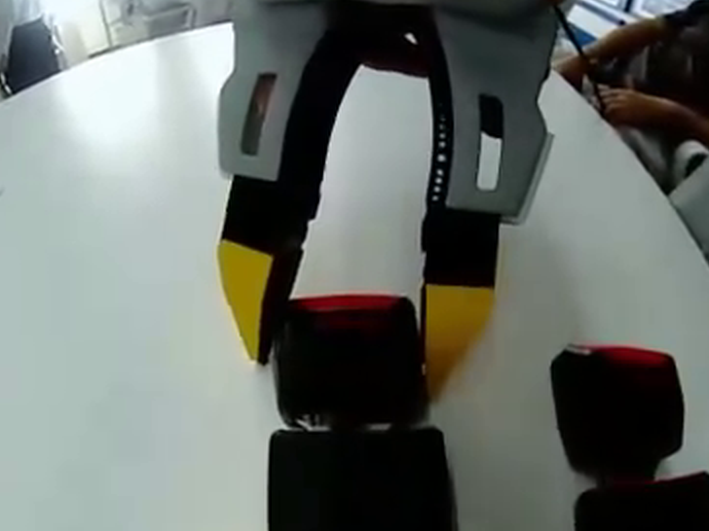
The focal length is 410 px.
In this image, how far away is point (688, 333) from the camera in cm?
17.0

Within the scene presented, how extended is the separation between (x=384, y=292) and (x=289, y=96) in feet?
0.303

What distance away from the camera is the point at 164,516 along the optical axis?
0.364ft

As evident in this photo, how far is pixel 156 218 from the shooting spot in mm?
217

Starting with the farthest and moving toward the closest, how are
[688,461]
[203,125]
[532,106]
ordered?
[203,125]
[688,461]
[532,106]

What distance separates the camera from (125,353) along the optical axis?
15.7cm

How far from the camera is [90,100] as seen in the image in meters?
0.389

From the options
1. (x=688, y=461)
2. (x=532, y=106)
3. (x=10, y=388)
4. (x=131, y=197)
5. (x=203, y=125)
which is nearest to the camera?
(x=532, y=106)

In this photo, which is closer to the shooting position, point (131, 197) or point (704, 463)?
point (704, 463)

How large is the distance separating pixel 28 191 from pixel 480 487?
374mm

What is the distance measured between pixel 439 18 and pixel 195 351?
14.7cm

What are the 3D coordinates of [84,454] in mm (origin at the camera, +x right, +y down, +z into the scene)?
(-108, 67, 125)

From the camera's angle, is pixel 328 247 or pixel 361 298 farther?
pixel 328 247

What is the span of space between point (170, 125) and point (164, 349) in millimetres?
221

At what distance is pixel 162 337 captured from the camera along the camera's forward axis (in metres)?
0.162

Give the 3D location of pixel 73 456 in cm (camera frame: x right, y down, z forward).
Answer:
(-11.4, 6.8, 12.4)

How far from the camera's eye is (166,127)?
0.985ft

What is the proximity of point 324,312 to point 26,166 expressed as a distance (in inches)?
14.32

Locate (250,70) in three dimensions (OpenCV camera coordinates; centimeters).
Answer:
(-3.3, -6.6, 12.3)

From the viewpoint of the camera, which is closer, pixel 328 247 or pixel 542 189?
pixel 328 247

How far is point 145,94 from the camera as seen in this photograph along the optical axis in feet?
1.205

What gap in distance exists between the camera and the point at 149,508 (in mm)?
112

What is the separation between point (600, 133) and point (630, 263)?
0.598 feet
